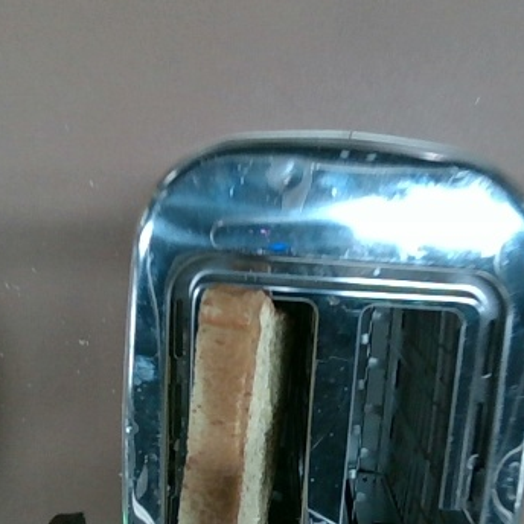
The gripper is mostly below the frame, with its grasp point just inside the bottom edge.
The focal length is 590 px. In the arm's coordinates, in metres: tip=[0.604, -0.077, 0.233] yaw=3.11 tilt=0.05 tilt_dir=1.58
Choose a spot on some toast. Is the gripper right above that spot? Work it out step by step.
Toast: pixel (226, 459)
Going straight down, the gripper lands at: (270, 451)
Offset right in the picture ≈ -0.011 m
Offset up in the picture ≈ 0.012 m
Picture right, in the arm's axes = (cos(yaw), sin(yaw)) = (cos(3.11), sin(3.11)) = (-1.000, 0.032)
Picture up, in the arm's axes = (-sin(yaw), cos(yaw)) = (-0.032, -1.000)
Move = offset right × picture right + offset up × picture up = -0.011 × (-1.000, 0.032) + 0.012 × (-0.032, -1.000) = (0.011, -0.012) m
New position = tip + move = (0.604, -0.077) + (0.011, -0.012) = (0.615, -0.089) m
Distance to move = √(0.011² + (-0.012)²) = 0.016 m
Lined up (within 0.02 m)? 0.016 < 0.02, so yes
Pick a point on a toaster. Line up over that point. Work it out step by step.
Toaster: pixel (337, 198)
Going straight down, the gripper lands at: (270, 451)
Offset right in the picture ≈ 0.024 m
Offset up in the picture ≈ 0.089 m
Picture right, in the arm's axes = (cos(yaw), sin(yaw)) = (cos(3.11), sin(3.11)) = (-1.000, 0.032)
Picture up, in the arm's axes = (-sin(yaw), cos(yaw)) = (-0.032, -1.000)
Move = offset right × picture right + offset up × picture up = 0.024 × (-1.000, 0.032) + 0.089 × (-0.032, -1.000) = (-0.027, -0.088) m
New position = tip + move = (0.604, -0.077) + (-0.027, -0.088) = (0.577, -0.165) m
Distance to move = √((-0.027)² + (-0.088)²) = 0.092 m
Lined up before the move (within 0.02 m)? 0.092 ≥ 0.02, so no
